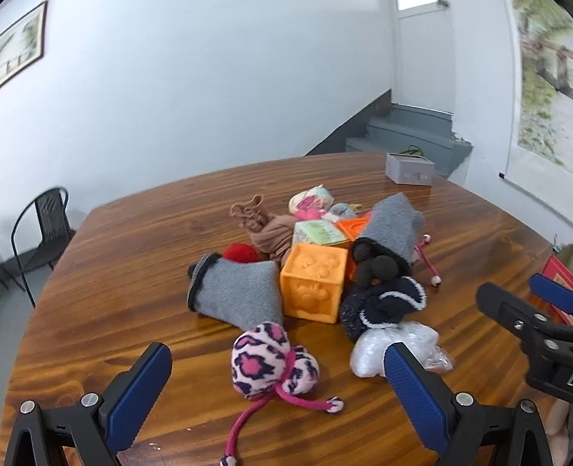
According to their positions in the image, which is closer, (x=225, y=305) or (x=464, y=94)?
(x=225, y=305)

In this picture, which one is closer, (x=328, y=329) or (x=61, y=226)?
(x=328, y=329)

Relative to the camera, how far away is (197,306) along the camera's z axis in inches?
9.57

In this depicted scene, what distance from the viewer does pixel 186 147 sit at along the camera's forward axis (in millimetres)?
1705

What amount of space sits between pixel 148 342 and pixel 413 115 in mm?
2198

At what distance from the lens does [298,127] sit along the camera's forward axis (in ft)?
6.175

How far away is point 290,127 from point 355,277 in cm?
184.9

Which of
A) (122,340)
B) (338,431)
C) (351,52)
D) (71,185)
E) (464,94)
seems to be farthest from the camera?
(351,52)

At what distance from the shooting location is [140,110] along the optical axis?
4.800 ft

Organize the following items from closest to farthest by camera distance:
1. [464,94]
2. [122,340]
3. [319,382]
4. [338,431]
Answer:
[338,431] < [319,382] < [122,340] < [464,94]

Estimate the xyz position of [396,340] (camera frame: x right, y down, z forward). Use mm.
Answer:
(85, 80, 173)

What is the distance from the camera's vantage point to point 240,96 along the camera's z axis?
1650 mm

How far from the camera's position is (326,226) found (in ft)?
0.970

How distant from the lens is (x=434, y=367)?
165 millimetres

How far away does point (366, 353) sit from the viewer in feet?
0.559

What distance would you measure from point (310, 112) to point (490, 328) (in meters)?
1.939

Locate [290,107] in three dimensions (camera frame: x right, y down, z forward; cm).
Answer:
(3.9, -94.8, 178.8)

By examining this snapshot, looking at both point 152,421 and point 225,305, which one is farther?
point 225,305

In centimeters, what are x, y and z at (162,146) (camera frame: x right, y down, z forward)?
(-87.0, -64.7, 163.9)

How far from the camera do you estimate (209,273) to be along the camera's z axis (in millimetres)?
247

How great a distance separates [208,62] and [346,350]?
1.900 m

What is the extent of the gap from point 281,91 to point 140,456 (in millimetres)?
2010

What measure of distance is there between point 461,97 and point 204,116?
173.3cm
